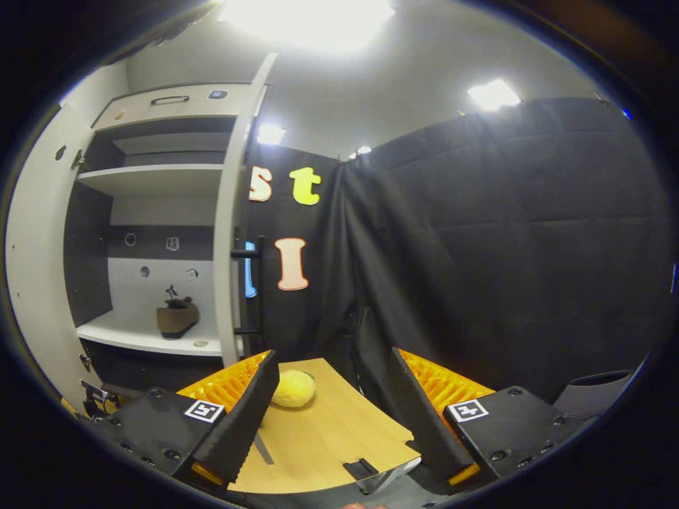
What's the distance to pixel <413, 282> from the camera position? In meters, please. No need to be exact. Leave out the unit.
0.87

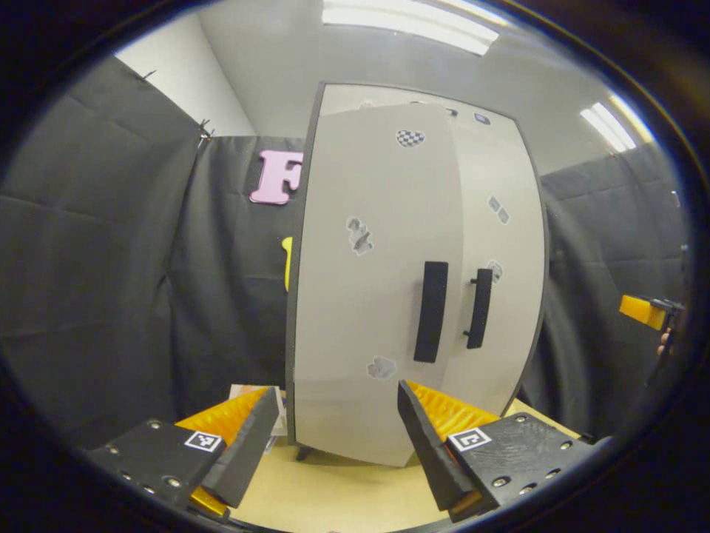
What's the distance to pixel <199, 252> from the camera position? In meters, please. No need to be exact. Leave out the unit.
0.92

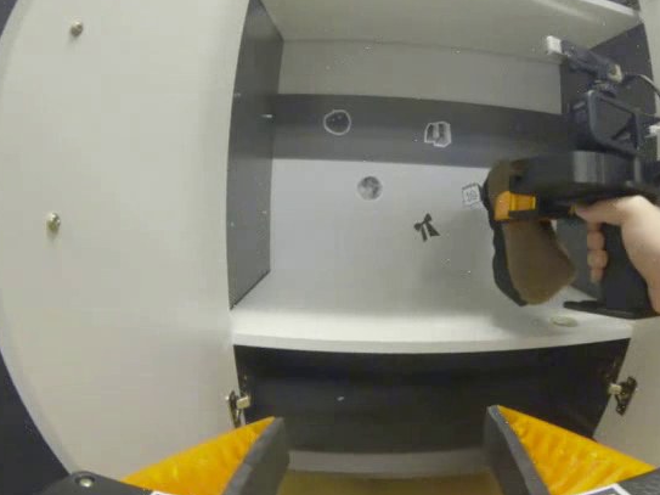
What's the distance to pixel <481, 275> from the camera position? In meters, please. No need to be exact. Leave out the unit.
0.66

